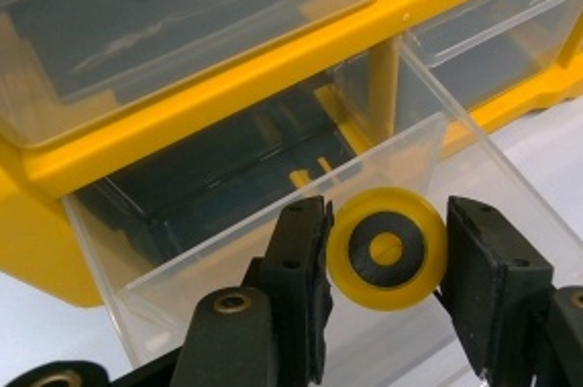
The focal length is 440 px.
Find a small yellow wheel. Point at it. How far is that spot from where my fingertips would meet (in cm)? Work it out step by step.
Where the fingertips would meet: pixel (394, 263), depth ≈ 11.4 cm
Small yellow wheel: pixel (388, 235), depth ≈ 9.4 cm
Ahead = object depth − fingertip depth = 9.4 − 11.4 = -2.0 cm
Right of the fingertips ≈ -0.3 cm
Down from the fingertips ≈ -0.7 cm
Straight-line distance = √(ahead² + right² + down²) = √((-2.0)² + (-0.3)² + (-0.7)²) = 2.1 cm
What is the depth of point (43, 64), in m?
0.101
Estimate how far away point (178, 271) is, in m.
0.129
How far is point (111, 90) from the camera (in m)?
0.114
